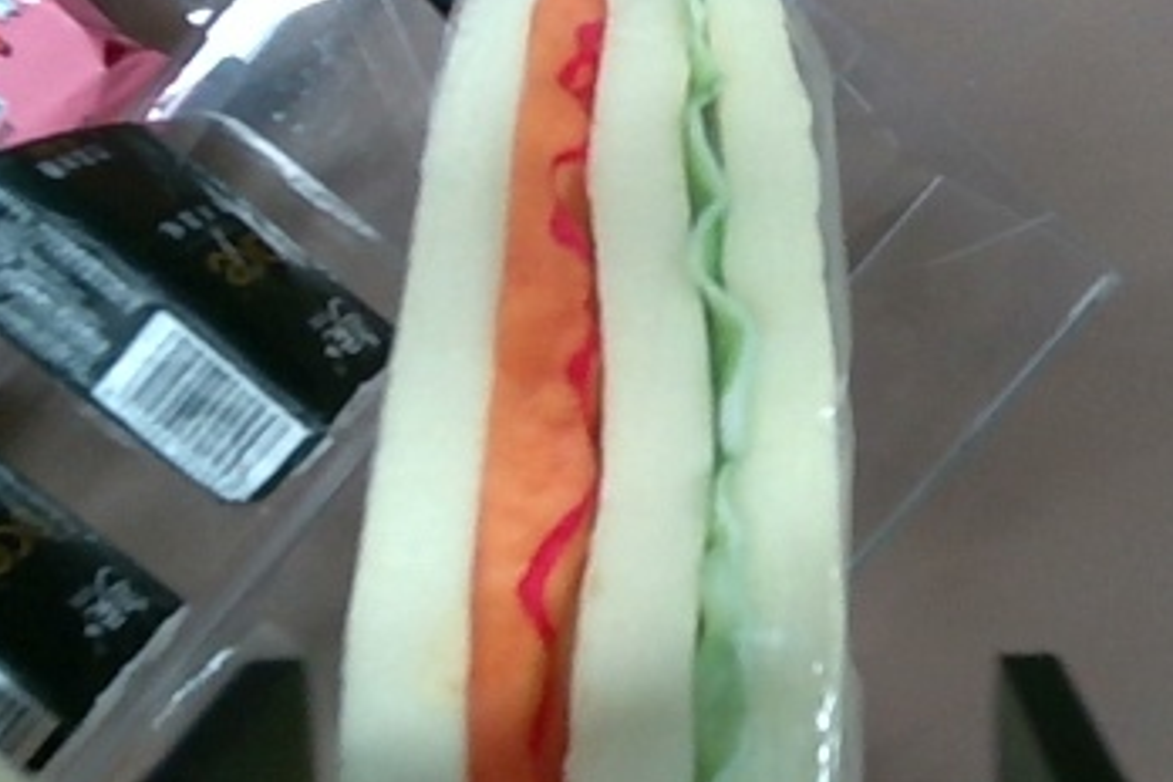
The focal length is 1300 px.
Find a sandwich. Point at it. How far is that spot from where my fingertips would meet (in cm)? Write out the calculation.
Where the fingertips would meet: pixel (664, 680), depth: about 15.5 cm
Sandwich: pixel (601, 729), depth: about 12.7 cm
Ahead = object depth - fingertip depth = 12.7 - 15.5 = -2.8 cm
Right of the fingertips: about -0.4 cm
Down from the fingertips: about -0.5 cm
Distance = sqrt(ahead^2 + right^2 + down^2) = sqrt((-2.8)^2 + (-0.4)^2 + (-0.5)^2) = 2.9 cm
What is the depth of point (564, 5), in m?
0.18
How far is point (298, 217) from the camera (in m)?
0.35
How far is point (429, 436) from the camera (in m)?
0.15
